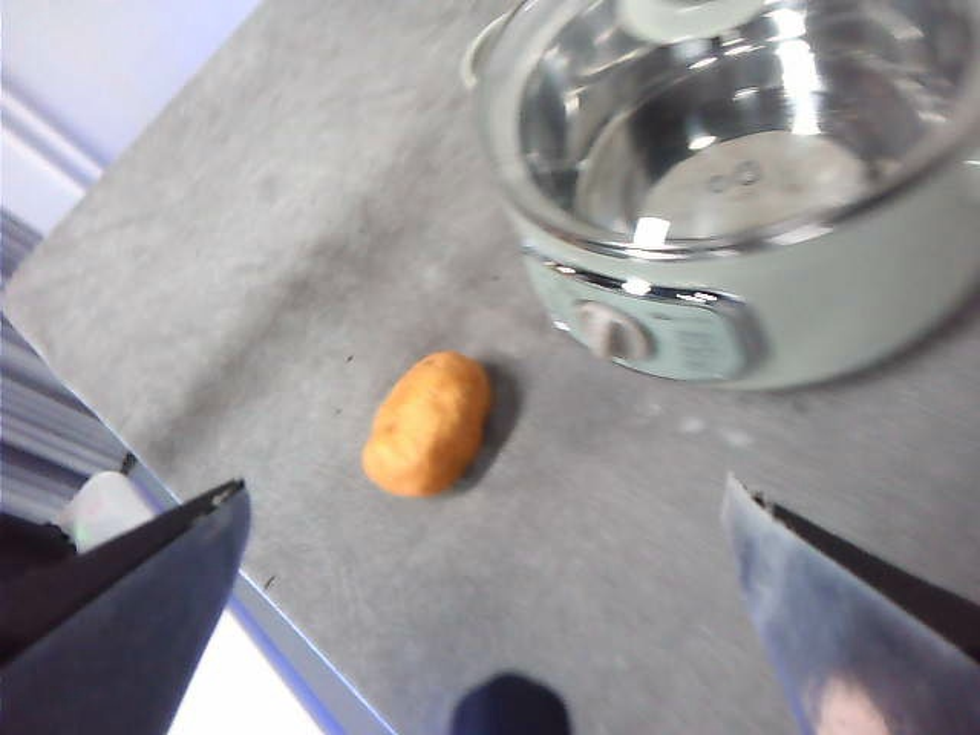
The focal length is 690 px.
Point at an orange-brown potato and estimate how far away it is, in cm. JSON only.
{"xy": [426, 432], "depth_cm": 38.3}
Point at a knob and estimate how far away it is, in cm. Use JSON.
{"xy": [610, 333], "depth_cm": 31.7}
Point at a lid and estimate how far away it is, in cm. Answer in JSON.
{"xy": [715, 126], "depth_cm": 42.9}
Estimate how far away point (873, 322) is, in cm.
30.2
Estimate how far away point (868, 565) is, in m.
0.101
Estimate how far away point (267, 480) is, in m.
0.473
